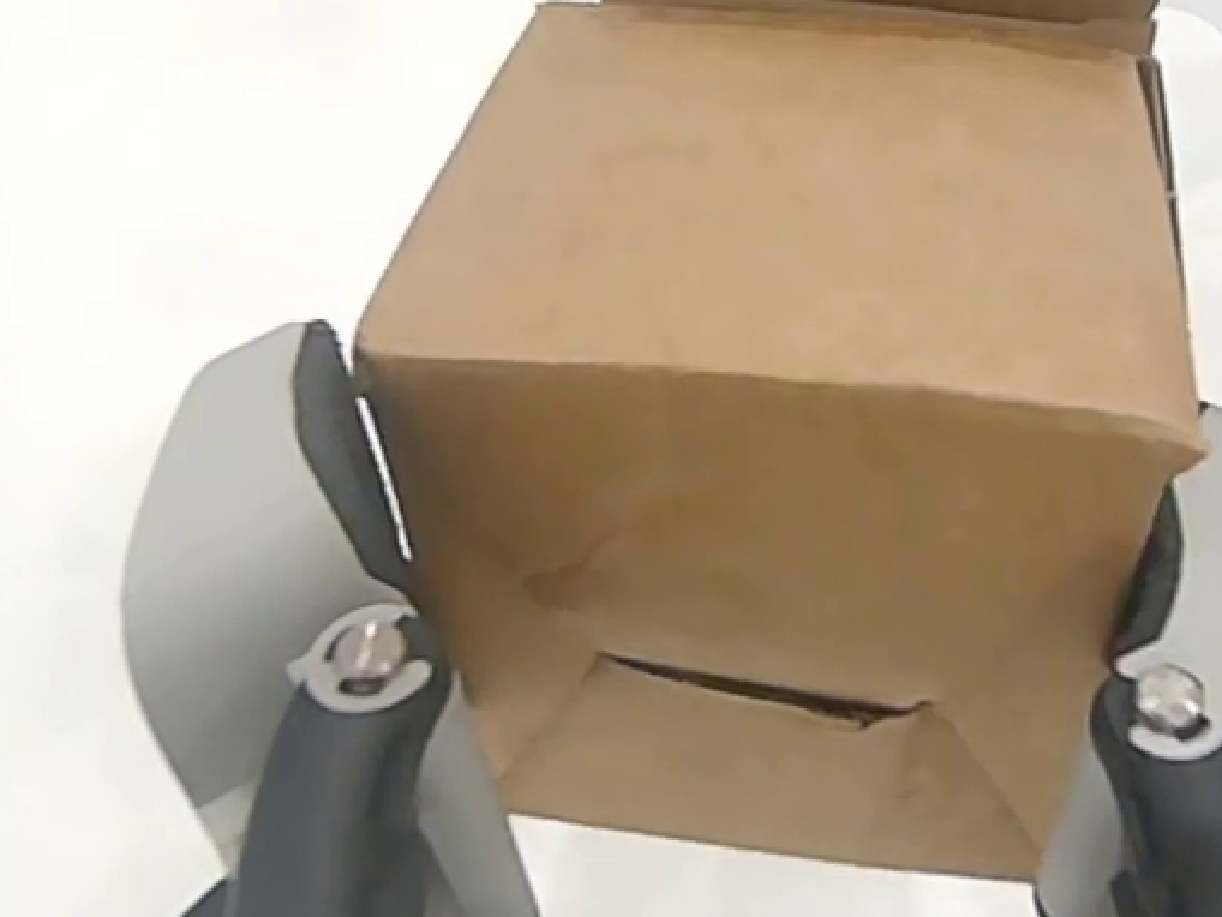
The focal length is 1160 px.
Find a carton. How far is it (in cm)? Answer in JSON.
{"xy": [786, 265], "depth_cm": 10.5}
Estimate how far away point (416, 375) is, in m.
0.100
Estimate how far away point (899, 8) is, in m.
0.138
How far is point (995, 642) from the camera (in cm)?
11.1
